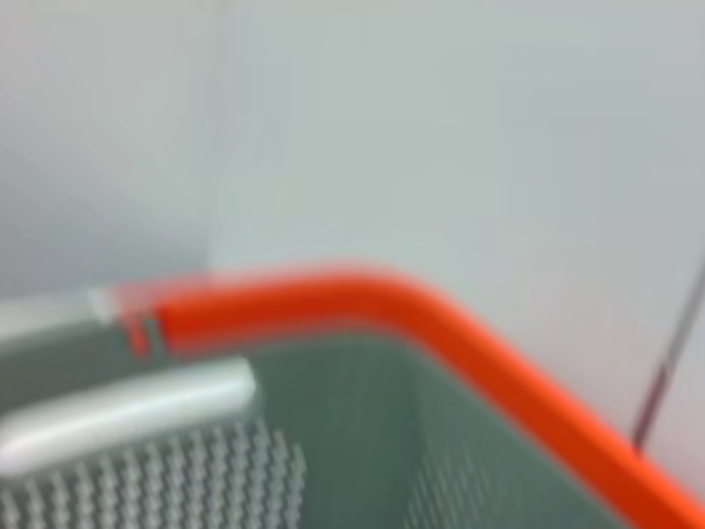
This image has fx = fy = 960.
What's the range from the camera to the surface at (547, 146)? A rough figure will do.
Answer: 411 mm
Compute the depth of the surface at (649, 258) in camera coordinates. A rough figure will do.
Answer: 371 mm
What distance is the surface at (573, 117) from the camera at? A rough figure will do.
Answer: 395 mm
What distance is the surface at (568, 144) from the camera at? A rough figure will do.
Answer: 400 mm
